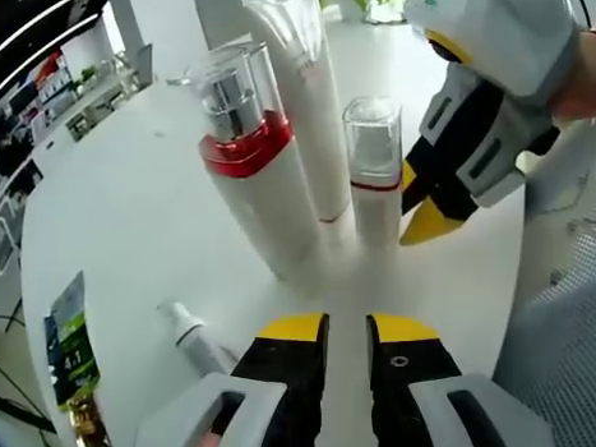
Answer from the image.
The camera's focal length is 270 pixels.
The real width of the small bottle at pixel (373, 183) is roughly 0.03 m.
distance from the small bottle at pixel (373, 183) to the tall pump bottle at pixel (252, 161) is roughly 0.07 m
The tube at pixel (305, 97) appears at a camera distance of 0.13 m.
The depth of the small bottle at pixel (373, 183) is 0.14 m.
